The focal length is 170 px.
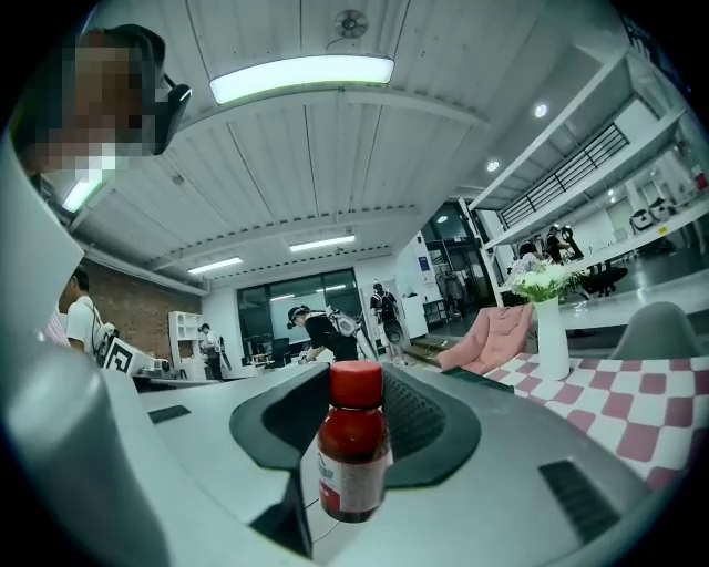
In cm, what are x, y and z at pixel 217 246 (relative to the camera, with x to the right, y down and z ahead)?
(-249.2, -65.1, 245.6)

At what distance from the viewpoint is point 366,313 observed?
429.6 cm

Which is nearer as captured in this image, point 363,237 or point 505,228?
point 505,228

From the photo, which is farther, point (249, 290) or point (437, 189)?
point (249, 290)

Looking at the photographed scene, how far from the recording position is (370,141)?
1.58 meters

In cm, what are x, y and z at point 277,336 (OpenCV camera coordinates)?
(-222.5, 151.1, 432.8)

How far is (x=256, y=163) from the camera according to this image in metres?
1.49

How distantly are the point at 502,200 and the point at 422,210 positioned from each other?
1781mm

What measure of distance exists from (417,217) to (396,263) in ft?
6.21

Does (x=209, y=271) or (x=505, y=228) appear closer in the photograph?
(x=505, y=228)

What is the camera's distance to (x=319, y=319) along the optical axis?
5.573 feet

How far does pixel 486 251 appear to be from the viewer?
1.36 m

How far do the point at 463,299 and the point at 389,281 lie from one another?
2732 millimetres

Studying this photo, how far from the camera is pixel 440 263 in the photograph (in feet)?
17.91

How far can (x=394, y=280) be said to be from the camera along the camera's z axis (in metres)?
4.34

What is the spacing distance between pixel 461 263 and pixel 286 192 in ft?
19.78

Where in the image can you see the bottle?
(353, 449)

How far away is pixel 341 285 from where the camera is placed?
4904mm
